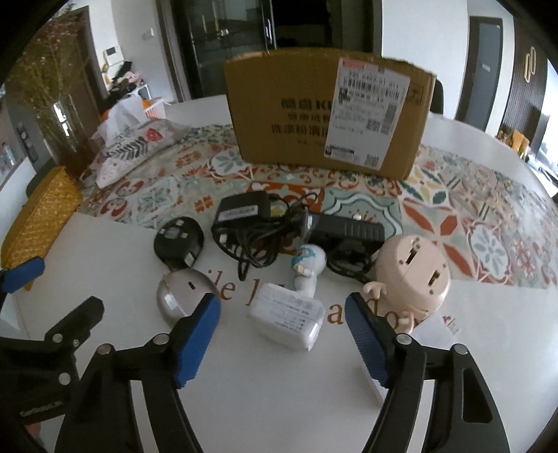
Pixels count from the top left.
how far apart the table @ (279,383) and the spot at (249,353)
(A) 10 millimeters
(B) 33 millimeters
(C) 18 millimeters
B
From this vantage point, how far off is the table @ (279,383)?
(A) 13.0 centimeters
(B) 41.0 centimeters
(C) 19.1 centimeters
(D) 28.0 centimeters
A
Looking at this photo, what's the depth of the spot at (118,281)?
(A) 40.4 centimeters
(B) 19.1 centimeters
B
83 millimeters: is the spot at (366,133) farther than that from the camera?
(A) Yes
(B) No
A
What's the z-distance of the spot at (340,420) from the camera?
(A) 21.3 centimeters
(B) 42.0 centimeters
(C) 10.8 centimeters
C
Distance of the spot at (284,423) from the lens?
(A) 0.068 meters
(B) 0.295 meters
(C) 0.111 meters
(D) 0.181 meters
C
